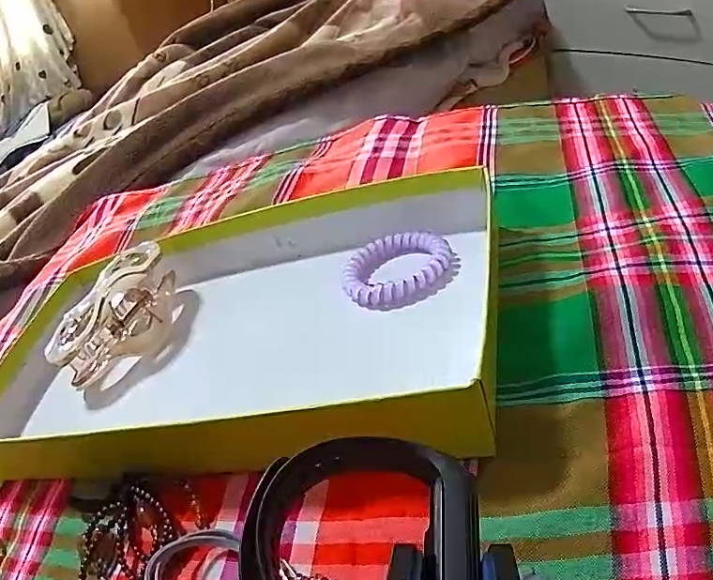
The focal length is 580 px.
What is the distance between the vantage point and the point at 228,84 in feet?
2.408

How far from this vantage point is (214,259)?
0.341m

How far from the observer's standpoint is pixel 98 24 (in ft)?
6.550

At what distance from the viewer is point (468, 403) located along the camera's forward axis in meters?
0.168

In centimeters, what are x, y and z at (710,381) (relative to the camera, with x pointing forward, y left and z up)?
(17.4, -12.3, -2.8)

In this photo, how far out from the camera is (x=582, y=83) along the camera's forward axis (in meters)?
0.879

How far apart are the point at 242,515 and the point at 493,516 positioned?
91mm

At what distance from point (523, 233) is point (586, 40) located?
28.37 inches

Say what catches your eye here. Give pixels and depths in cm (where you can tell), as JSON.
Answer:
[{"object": "yellow-green box", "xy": [226, 437], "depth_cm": 19.6}, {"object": "grey nightstand", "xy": [676, 34], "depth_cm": 71.0}, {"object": "black headband", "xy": [357, 475]}, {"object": "purple coil hair tie", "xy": [400, 268]}]

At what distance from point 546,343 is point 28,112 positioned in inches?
109.26

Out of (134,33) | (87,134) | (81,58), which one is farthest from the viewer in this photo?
(81,58)

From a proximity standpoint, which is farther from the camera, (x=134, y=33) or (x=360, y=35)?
(x=134, y=33)

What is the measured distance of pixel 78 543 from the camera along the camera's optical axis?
0.696ft

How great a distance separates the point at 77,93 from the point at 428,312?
8.475 ft

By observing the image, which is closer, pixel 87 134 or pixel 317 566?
pixel 317 566

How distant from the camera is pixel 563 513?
15.6cm

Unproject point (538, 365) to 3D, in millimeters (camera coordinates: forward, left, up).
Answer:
(206, -67, -27)

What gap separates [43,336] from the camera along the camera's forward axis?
336 mm
